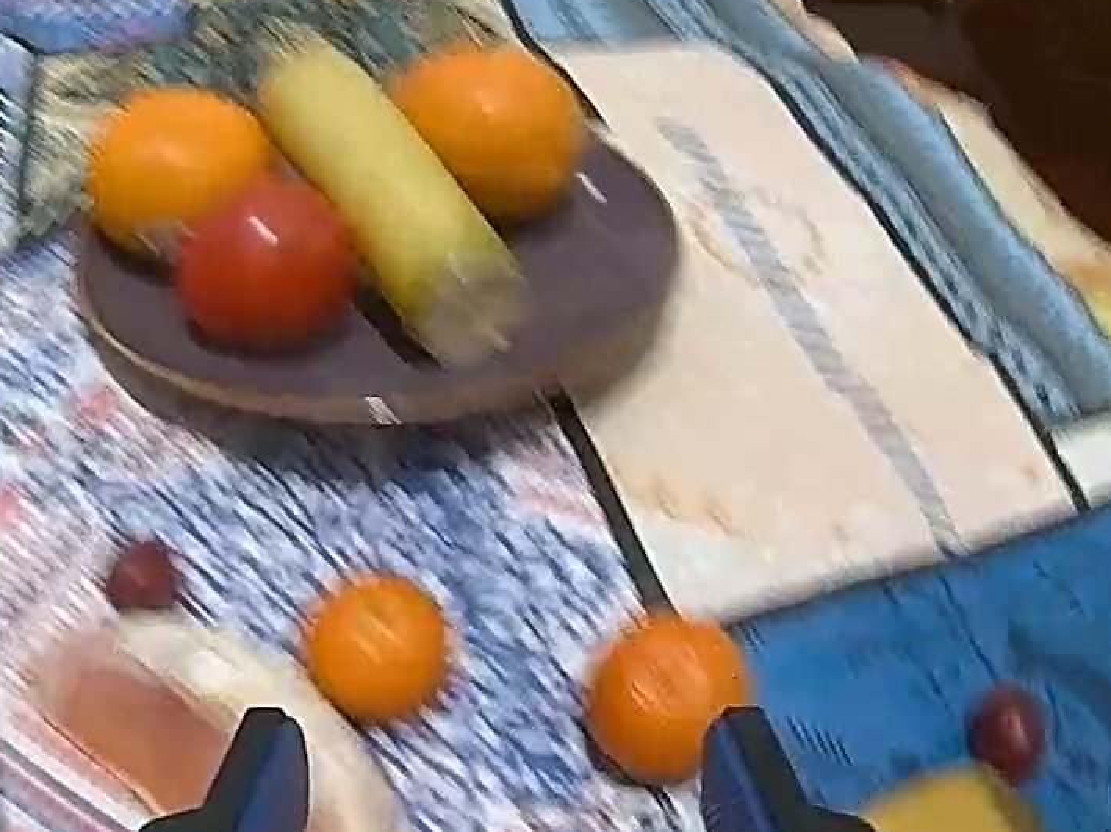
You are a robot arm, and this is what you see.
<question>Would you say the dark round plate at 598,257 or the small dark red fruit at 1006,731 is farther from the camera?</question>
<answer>dark round plate</answer>
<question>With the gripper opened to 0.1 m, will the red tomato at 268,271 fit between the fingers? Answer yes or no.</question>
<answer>yes</answer>
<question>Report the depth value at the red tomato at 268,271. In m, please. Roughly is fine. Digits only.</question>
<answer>0.24</answer>
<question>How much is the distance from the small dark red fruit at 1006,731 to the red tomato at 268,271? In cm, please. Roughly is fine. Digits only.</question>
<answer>23</answer>
